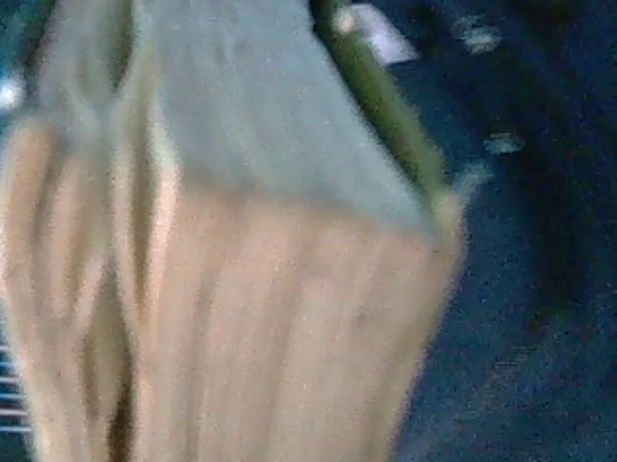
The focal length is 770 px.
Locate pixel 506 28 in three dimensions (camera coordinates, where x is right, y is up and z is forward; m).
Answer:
(0.078, 0.081, 0.314)

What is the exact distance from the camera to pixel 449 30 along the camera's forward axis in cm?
33.4

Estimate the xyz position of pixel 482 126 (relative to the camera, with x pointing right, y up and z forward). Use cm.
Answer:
(6.5, 4.0, 29.9)

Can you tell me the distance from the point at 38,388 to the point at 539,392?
227 mm

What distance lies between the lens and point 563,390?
0.838ft

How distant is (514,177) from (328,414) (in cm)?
23.8

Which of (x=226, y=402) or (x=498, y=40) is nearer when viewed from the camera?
(x=226, y=402)

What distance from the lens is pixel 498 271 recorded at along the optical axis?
0.874ft

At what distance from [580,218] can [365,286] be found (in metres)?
0.227

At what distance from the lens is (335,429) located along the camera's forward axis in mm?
58

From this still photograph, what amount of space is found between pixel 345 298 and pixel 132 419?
1.8 cm

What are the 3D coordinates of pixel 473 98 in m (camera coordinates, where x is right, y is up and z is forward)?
(0.063, 0.052, 0.308)

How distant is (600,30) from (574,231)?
0.080 m

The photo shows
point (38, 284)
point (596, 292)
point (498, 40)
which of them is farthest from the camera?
point (498, 40)

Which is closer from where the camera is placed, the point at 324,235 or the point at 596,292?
the point at 324,235

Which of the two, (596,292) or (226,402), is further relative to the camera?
(596,292)

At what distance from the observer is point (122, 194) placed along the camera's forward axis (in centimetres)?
5.3

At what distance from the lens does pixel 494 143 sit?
29.1 cm

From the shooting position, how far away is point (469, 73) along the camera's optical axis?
0.315 m

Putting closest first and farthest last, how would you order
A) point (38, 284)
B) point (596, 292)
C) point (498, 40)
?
point (38, 284) < point (596, 292) < point (498, 40)

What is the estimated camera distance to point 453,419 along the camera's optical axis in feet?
0.885

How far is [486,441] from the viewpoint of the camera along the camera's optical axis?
267 mm
